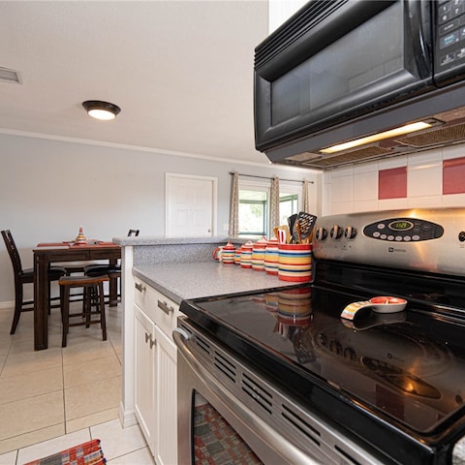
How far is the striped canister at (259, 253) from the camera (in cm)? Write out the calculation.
Edge pixels: (262, 236), (259, 271)
Real span ≈ 17.9 cm
Apparent span = √((262 - 259)² + (271 - 236)²) = 35 px
Focal length ≈ 310 px
Distance from the camera = focal length · real span / apparent span = 310 · 17.9 / 35 = 158.5 cm
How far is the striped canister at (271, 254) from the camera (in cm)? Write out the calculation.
Edge pixels: (272, 238), (271, 275)
Real span ≈ 17.1 cm
Apparent span = √((272 - 271)² + (275 - 238)²) = 37 px
Distance from the camera = focal length · real span / apparent span = 310 · 17.1 / 37 = 143.3 cm
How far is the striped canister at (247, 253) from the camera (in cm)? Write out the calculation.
Edge pixels: (248, 241), (246, 268)
Real span ≈ 14.9 cm
Apparent span = √((248 - 246)² + (268 - 241)²) = 27 px
Distance from the camera = focal length · real span / apparent span = 310 · 14.9 / 27 = 171.1 cm
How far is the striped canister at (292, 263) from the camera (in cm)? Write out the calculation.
Edge pixels: (294, 244), (294, 283)
Real span ≈ 15.6 cm
Apparent span = 283 - 244 = 39 px
Distance from the camera = focal length · real span / apparent span = 310 · 15.6 / 39 = 124.0 cm
